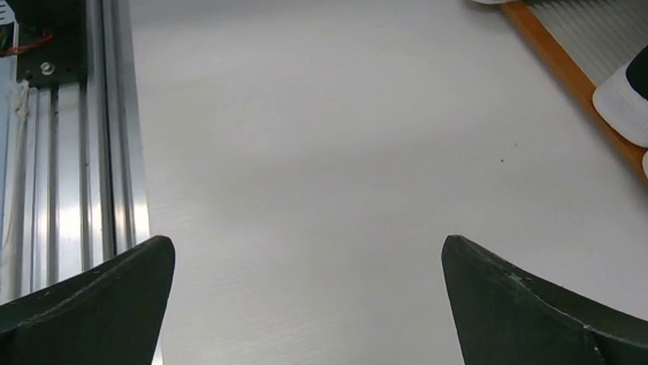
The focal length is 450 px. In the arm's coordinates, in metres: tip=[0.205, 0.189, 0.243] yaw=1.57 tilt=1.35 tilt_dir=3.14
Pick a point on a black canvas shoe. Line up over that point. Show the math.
Black canvas shoe: pixel (642, 99)
Where the gripper would land: (308, 350)
Gap right in the image ~ 0.278 m
Gap up in the image ~ 0.187 m
Image right, in the arm's axes = (cos(yaw), sin(yaw)) = (cos(1.57), sin(1.57)) = (0.001, 1.000)
Image up, in the arm's axes = (-sin(yaw), cos(yaw)) = (-1.000, 0.001)
Move = gap right * image right + gap up * image up = 0.278 * (0.001, 1.000) + 0.187 * (-1.000, 0.001) = (-0.187, 0.278) m
Target = tip + move = (0.205, 0.189) + (-0.187, 0.278) = (0.018, 0.467) m
Length of the move = sqrt((-0.187)**2 + 0.278**2) = 0.335 m
Lined up before moving (within 0.02 m)? 0.335 >= 0.02, so no
